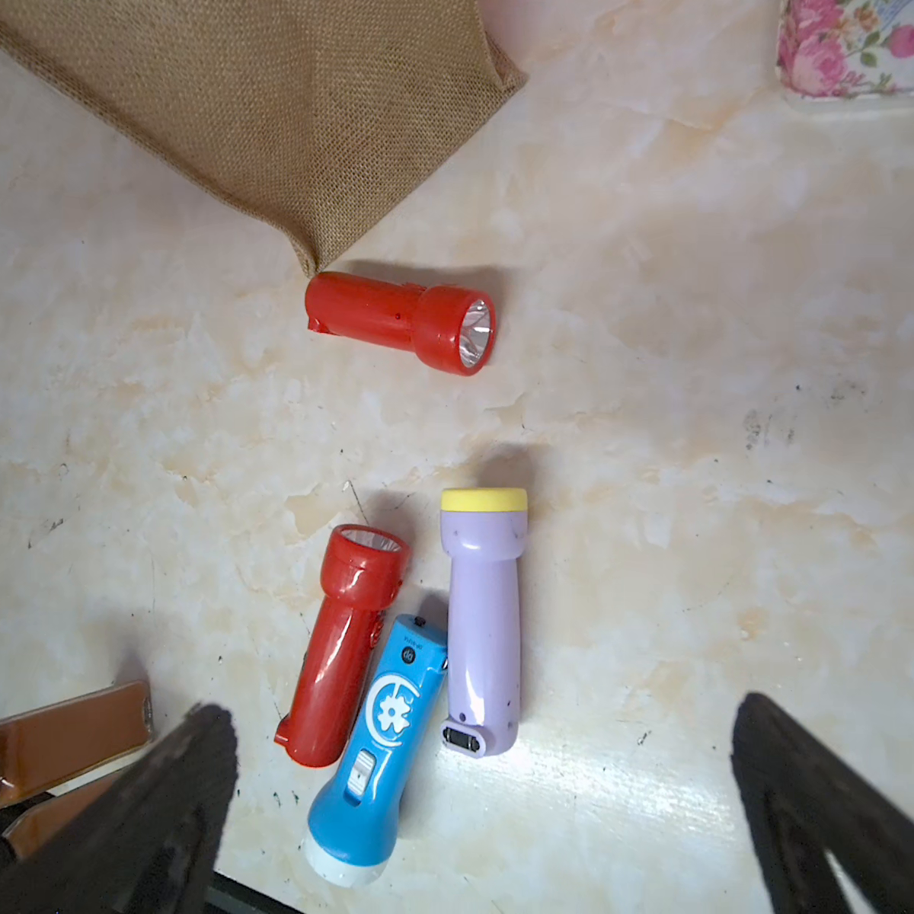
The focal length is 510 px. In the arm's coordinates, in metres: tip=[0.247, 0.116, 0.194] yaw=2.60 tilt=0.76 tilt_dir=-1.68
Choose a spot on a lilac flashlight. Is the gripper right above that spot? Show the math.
Lilac flashlight: pixel (484, 516)
Spot straight below the gripper: (616, 621)
Gap right in the image ≈ -0.056 m
Gap up in the image ≈ 0.048 m
Image right, in the arm's axes = (cos(yaw), sin(yaw)) = (cos(2.60), sin(2.60)) = (-0.857, 0.516)
Image up, in the arm's axes = (-sin(yaw), cos(yaw)) = (-0.516, -0.857)
Move = gap right * image right + gap up * image up = -0.056 * (-0.857, 0.516) + 0.048 * (-0.516, -0.857) = (0.023, -0.070) m
Target = tip + move = (0.247, 0.116) + (0.023, -0.070) = (0.270, 0.046) m
Length of the move = sqrt(0.023^2 + (-0.070)^2) = 0.074 m
Lined up (within 0.02 m)? 0.074 >= 0.02, so no
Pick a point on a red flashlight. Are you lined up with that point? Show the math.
Red flashlight: pixel (367, 557)
Spot straight below the gripper: (616, 621)
Gap right in the image ≈ -0.122 m
Gap up in the image ≈ 0.029 m
Image right, in the arm's axes = (cos(yaw), sin(yaw)) = (cos(2.60), sin(2.60)) = (-0.857, 0.516)
Image up, in the arm's axes = (-sin(yaw), cos(yaw)) = (-0.516, -0.857)
Move = gap right * image right + gap up * image up = -0.122 * (-0.857, 0.516) + 0.029 * (-0.516, -0.857) = (0.090, -0.088) m
Target = tip + move = (0.247, 0.116) + (0.090, -0.088) = (0.337, 0.028) m
Length of the move = sqrt(0.090^2 + (-0.088)^2) = 0.126 m
Lined up (within 0.02 m)? 0.126 >= 0.02, so no
